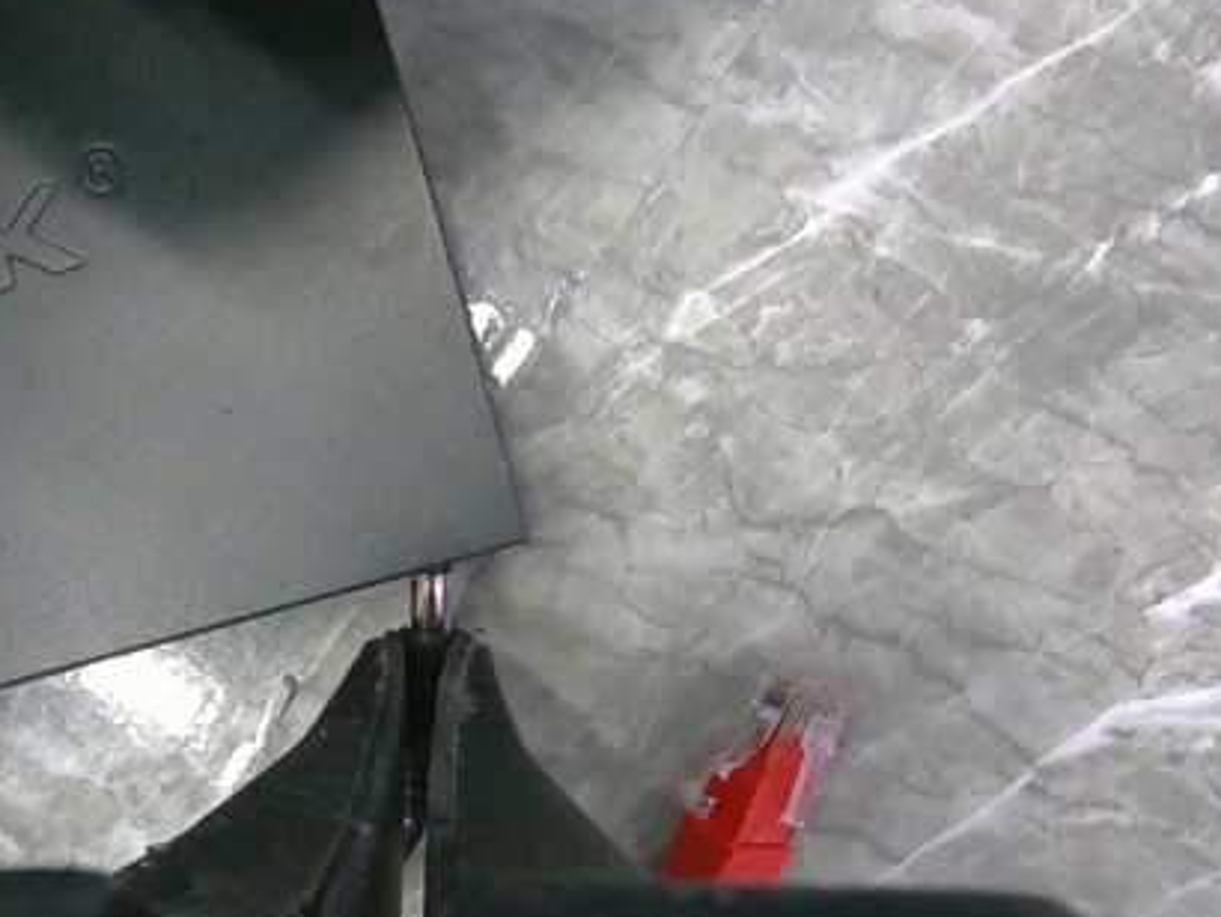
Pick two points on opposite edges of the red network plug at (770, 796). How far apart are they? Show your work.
Physical size ≈ 1.3 cm
Edge pixels: (709, 769), (807, 813)
Size in the image = sqrt((807 - 709)^2 + (813 - 769)^2) = 107 px
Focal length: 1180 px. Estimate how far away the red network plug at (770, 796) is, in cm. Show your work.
Distance = focal length * physical size / size in the image = 1180 * 1.3 / 107 = 14.3 cm
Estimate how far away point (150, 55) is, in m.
0.14
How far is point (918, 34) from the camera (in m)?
0.15
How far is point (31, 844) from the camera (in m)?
0.16
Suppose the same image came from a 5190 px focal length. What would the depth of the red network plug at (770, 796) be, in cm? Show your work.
Distance = focal length * physical size / size in the image = 5190 * 1.3 / 107 = 63.1 cm
